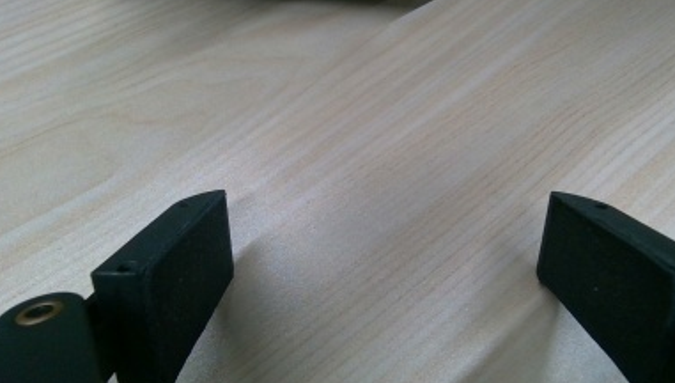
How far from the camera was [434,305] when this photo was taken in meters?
0.12

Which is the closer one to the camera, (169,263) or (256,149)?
(169,263)

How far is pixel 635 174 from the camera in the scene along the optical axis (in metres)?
0.14

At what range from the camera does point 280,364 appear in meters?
0.11

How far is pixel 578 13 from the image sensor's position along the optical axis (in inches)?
7.19

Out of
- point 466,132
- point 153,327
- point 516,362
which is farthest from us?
point 466,132

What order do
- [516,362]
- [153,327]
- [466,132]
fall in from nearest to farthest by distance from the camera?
[153,327] → [516,362] → [466,132]

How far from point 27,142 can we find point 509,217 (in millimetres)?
187

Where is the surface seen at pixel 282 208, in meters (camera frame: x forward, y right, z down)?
(0.137, -0.019, 0.006)

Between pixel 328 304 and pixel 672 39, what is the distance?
195mm

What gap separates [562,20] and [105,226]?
0.708 ft

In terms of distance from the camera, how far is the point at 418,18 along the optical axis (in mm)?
185

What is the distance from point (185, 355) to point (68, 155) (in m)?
0.12

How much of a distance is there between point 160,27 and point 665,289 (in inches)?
8.34

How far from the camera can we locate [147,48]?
182mm

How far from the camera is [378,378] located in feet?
0.35

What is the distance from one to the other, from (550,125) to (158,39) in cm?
17.9

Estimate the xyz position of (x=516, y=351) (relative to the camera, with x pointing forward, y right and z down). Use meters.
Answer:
(0.109, 0.052, 0.047)

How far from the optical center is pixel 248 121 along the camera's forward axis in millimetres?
157

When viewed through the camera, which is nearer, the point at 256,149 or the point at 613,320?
the point at 613,320

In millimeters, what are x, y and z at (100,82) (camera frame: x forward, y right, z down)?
(172, -105, -48)

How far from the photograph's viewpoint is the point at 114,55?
0.593ft

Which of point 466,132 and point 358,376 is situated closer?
point 358,376
